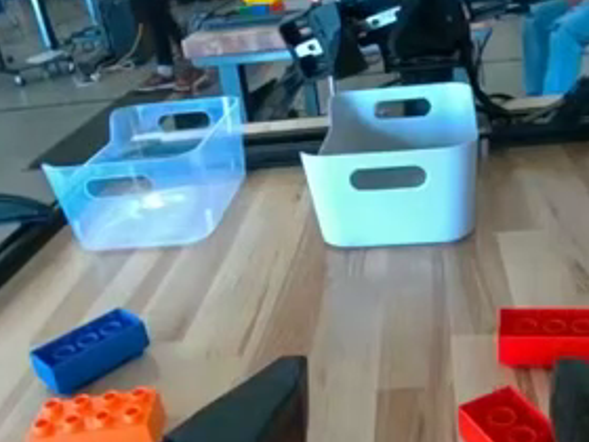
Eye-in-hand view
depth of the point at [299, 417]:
93 mm
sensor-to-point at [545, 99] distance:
697 mm
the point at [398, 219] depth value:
530 mm
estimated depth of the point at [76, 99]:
5208 mm
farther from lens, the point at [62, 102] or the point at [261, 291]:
the point at [62, 102]
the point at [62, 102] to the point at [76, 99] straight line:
101 mm
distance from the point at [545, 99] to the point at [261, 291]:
387 mm
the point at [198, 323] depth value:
482 mm
